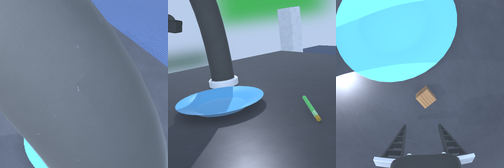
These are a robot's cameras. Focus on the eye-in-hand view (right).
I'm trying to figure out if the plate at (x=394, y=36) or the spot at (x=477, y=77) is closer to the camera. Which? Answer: The plate at (x=394, y=36) is the nearer one.
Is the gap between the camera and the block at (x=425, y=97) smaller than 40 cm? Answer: yes
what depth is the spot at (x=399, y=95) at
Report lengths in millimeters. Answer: The spot at (x=399, y=95) sits about 187 mm away.
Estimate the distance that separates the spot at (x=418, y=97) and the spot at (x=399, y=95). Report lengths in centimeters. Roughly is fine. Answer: 4 cm
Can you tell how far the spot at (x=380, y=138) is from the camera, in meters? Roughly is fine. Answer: Its depth is about 0.21 m.
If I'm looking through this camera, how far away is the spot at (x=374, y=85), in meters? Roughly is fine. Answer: 0.18 m.
